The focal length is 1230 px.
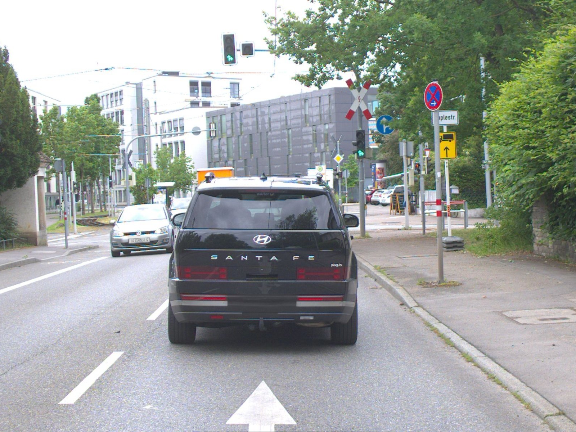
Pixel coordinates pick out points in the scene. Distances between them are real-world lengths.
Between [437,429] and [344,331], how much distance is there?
350cm

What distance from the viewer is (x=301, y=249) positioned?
36.6 ft

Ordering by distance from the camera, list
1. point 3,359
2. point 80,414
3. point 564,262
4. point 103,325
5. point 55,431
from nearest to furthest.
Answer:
point 55,431 → point 80,414 → point 3,359 → point 103,325 → point 564,262

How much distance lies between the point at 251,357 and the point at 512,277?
865 centimetres

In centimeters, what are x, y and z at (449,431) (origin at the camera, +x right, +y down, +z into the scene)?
(106, 140, 808)

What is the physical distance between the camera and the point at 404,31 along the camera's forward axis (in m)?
30.3

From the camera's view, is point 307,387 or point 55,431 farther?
point 307,387

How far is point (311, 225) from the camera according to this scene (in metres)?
11.2

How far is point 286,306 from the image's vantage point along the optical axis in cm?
1119

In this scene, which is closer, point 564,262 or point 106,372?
point 106,372

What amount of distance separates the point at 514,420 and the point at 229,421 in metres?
1.95

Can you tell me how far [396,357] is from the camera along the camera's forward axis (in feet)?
39.1

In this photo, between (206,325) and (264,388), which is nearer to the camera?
(264,388)

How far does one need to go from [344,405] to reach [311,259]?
2350 millimetres

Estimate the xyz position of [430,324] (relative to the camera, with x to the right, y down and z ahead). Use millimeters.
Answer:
(1684, 1281, 14645)

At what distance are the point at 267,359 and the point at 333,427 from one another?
133 inches

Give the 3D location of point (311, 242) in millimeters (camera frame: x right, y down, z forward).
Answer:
(215, 241, 11204)

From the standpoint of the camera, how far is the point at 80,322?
1504cm

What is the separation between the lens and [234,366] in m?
11.1

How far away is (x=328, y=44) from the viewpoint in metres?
33.4

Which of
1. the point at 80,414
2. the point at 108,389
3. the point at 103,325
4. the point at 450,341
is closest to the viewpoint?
the point at 80,414

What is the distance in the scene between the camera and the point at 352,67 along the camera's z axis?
3210cm

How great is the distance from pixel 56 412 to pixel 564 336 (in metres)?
5.86
